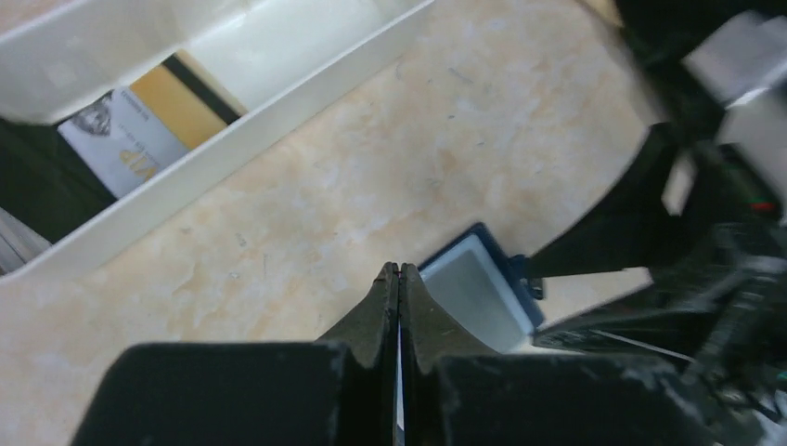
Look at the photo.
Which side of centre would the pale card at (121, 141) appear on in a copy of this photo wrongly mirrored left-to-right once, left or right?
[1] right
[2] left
[1] right
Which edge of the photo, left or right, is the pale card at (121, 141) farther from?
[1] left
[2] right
[2] right
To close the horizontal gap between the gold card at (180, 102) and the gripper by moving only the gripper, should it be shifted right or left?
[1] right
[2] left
[2] left
